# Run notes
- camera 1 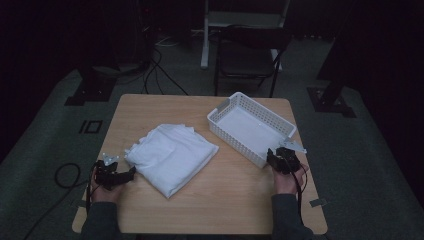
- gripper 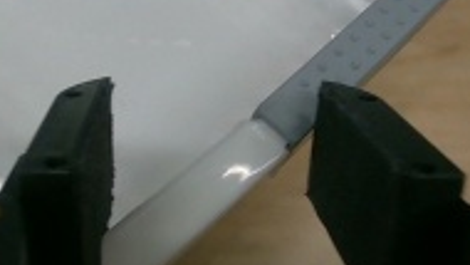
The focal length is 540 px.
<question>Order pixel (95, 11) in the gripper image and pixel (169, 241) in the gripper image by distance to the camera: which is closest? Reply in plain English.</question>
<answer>That's pixel (169, 241) in the gripper image.</answer>
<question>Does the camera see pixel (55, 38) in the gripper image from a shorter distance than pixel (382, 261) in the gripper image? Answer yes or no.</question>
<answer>no</answer>
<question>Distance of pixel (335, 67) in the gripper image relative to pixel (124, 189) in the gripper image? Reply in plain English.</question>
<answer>Roughly 9.5 centimetres.</answer>
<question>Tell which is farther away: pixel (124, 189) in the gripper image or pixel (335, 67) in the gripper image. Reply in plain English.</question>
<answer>Pixel (124, 189) in the gripper image lies farther out.</answer>
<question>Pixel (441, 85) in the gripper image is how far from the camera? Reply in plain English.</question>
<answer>Depth: 22.8 centimetres.</answer>
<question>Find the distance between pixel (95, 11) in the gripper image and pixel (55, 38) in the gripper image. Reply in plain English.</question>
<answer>Around 2.2 centimetres, point to point.</answer>
